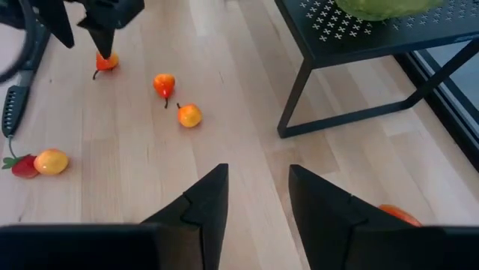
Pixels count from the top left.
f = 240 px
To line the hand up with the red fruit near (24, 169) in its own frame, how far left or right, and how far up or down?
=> left: 10.4 inches / down: 3.3 inches
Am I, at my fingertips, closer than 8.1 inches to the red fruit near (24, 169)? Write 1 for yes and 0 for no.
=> 0
